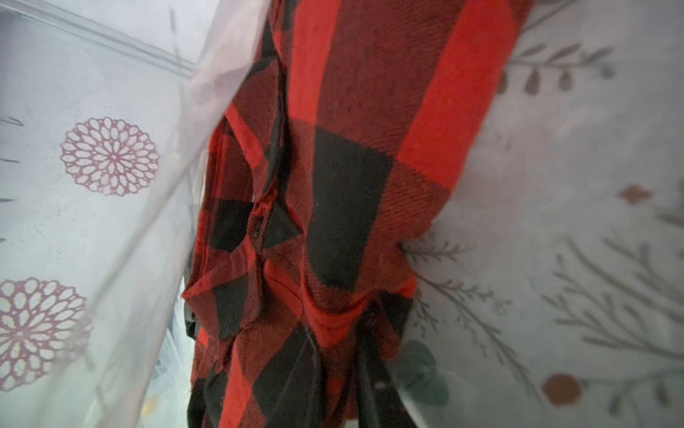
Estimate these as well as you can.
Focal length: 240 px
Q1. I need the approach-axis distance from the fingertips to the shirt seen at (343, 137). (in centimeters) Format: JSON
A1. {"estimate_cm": 0.9}

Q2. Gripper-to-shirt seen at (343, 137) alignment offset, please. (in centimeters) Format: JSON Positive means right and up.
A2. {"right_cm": 0.1, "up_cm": 7.4}

